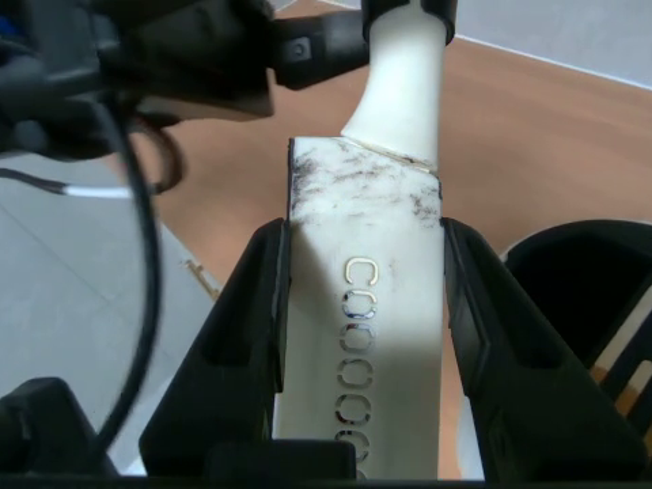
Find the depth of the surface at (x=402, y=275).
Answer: 120 mm.
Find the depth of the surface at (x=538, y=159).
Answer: 565 mm.
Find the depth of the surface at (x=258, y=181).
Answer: 665 mm.
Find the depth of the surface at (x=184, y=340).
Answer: 1266 mm.
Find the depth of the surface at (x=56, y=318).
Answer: 1203 mm.
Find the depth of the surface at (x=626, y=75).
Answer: 589 mm.
